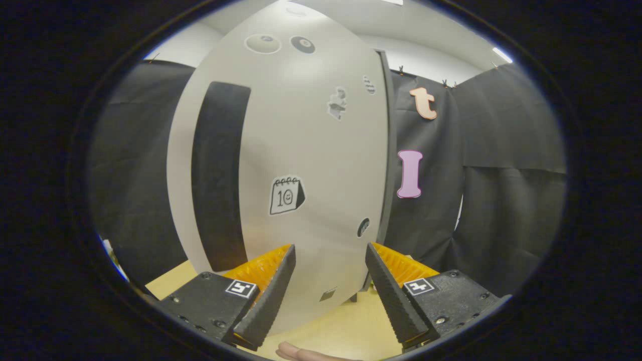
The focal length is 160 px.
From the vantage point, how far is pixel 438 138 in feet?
2.675

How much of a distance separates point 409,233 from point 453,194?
1.405 ft

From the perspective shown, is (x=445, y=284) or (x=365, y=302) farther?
(x=365, y=302)

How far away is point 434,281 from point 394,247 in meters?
1.047

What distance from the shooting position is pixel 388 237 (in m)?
0.940

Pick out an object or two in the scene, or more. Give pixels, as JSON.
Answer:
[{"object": "light wooden floor", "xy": [346, 325]}, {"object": "long black vertical handle strip", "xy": [217, 175]}, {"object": "calendar sticker", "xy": [286, 196]}]

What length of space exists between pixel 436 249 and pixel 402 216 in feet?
1.503

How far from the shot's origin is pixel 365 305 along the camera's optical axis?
1.376ft

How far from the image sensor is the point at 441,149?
2.697 feet

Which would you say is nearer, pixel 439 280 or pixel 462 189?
pixel 439 280

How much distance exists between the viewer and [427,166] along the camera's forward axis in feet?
2.789

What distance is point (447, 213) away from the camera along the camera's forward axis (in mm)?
866

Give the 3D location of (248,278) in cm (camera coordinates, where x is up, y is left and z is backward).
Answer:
(-7.1, 5.3, -8.6)

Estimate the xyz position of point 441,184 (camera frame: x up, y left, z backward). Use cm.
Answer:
(2.0, -73.1, -85.2)

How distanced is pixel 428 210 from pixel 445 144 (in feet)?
1.651

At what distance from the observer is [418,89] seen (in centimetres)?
78.1

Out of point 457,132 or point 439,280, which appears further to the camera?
point 457,132

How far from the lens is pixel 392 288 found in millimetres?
75
